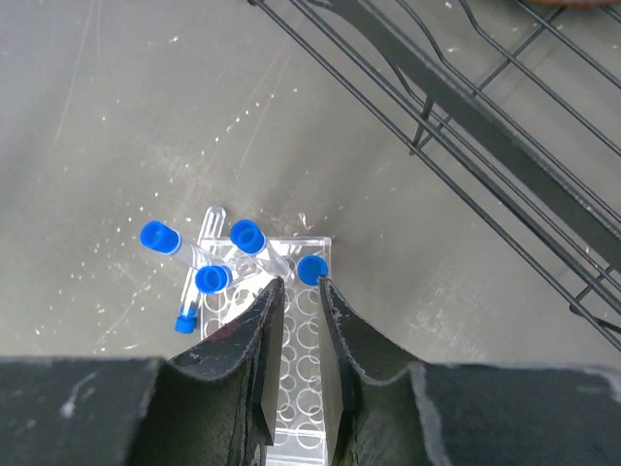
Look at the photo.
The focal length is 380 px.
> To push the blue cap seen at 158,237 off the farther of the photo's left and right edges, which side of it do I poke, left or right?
left
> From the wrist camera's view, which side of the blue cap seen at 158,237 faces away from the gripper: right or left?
left
